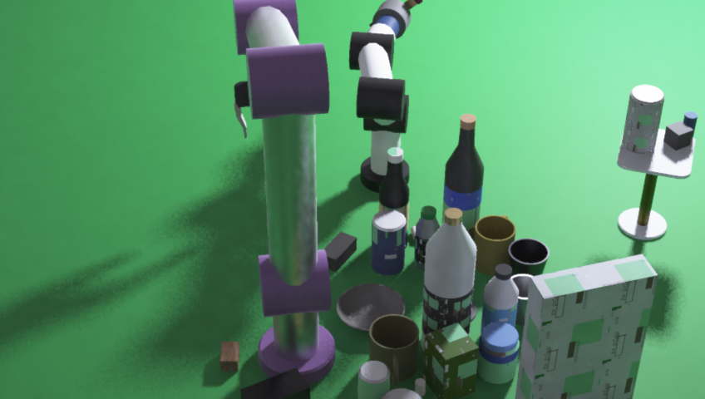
**Question:** Estimate the camera's range to the box located at (x=586, y=331). Use m. Round it.
**Answer:** 2.0

**Question:** How far is it from the can located at (x=388, y=243) over to the mug located at (x=493, y=242)? Use m. Round it.
**Answer:** 0.2

**Question:** Along the viewing direction, how far away is the spot at (x=425, y=150)? Use m. Round it.
**Answer:** 2.7

**Question:** Report the depth value at the mug located at (x=493, y=242). Use m. Round it.
**Answer:** 2.3

**Question:** How far off is the spot at (x=332, y=261) from the box located at (x=586, y=331)? Use m. Round it.
**Answer:** 0.6

